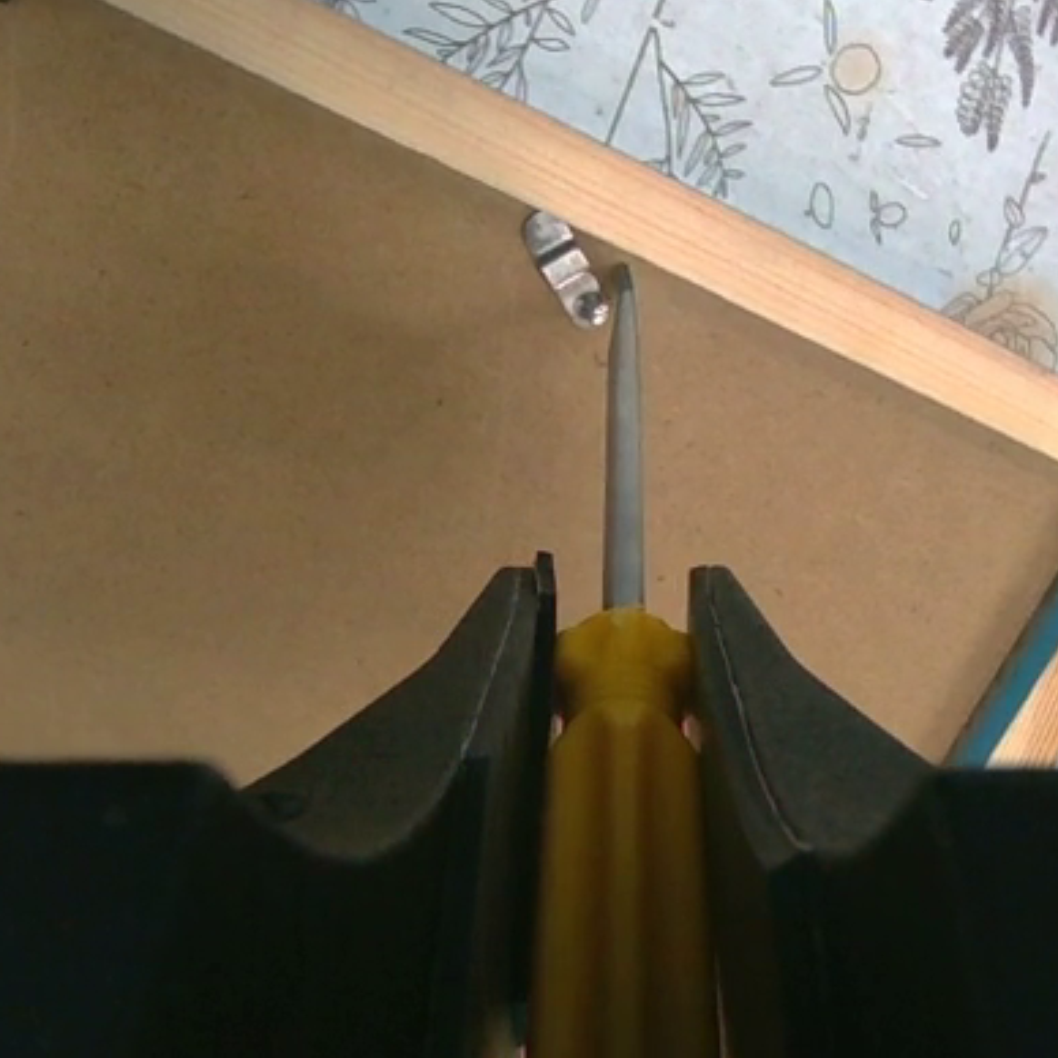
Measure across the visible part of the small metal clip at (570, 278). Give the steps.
Physical span ~ 2.3 cm
Edge pixels: (534, 214), (597, 326)
Span in the image = sqrt((597 - 534)**2 + (326 - 214)**2) = 129 px
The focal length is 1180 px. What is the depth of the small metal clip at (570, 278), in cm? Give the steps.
Depth = focal length * physical span / span in the image = 1180 * 2.3 / 129 = 21.0 cm
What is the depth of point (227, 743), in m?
0.230
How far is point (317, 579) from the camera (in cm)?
22.3
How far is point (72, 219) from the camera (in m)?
0.200
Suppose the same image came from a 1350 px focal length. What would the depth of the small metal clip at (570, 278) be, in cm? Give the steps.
Depth = focal length * physical span / span in the image = 1350 * 2.3 / 129 = 24.1 cm
